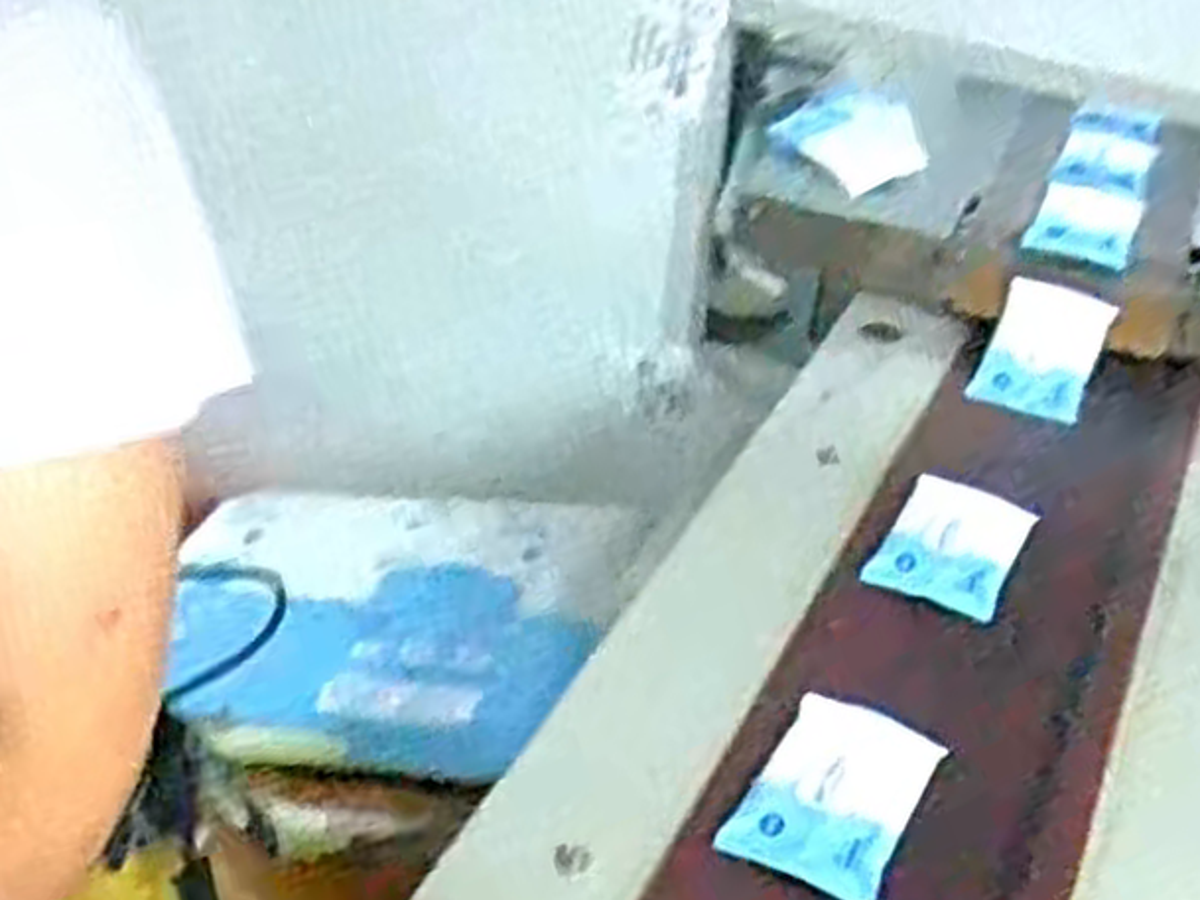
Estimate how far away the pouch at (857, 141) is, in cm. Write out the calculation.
Edge pixels: (782, 151), (903, 100)
Physical size ≈ 12.4 cm
Apparent size = √((903 - 782)² + (151 - 100)²) = 131 px
Focal length ≈ 1540 px
Distance from the camera = focal length · physical size / apparent size = 1540 · 12.4 / 131 = 145.8 cm
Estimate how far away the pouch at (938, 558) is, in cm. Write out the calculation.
Edge pixels: (866, 561), (992, 620)
Physical size ≈ 9.5 cm
Apparent size = √((992 - 866)² + (620 - 561)²) = 139 px
Distance from the camera = focal length · physical size / apparent size = 1540 · 9.5 / 139 = 105.3 cm
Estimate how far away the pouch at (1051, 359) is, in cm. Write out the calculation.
Edge pixels: (1066, 286), (1017, 412)
Physical size ≈ 11.6 cm
Apparent size = √((1066 - 1017)² + (412 - 286)²) = 135 px
Distance from the camera = focal length · physical size / apparent size = 1540 · 11.6 / 135 = 132.3 cm
